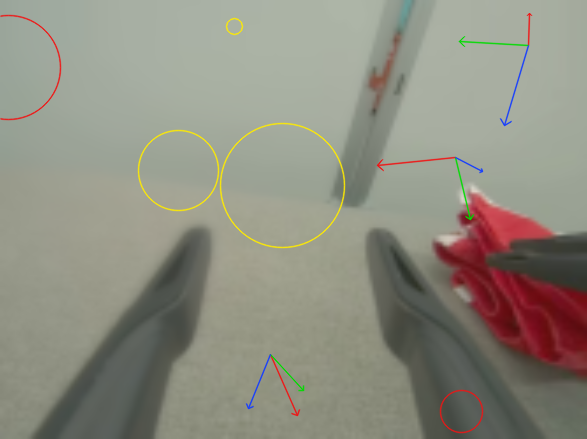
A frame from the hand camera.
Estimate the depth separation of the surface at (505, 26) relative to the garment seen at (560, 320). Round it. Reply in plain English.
In this image, the surface at (505, 26) is behind the garment seen at (560, 320) by roughly 40 cm.
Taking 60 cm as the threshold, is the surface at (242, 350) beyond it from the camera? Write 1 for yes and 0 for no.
0
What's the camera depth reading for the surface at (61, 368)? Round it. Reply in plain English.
Along the camera's viewing axis, the surface at (61, 368) is 22 cm out.
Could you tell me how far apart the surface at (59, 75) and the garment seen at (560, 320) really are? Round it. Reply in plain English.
The straight-line distance between the surface at (59, 75) and the garment seen at (560, 320) is 78 cm.
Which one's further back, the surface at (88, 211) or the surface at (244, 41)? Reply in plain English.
Measured from the camera, the farther of the surface at (88, 211) and the surface at (244, 41) is the surface at (244, 41).
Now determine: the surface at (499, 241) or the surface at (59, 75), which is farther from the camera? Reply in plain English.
Of the two, the surface at (499, 241) and the surface at (59, 75), the farther is the surface at (59, 75).
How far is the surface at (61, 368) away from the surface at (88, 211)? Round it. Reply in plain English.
The 3D distance between the surface at (61, 368) and the surface at (88, 211) comes to 18 cm.
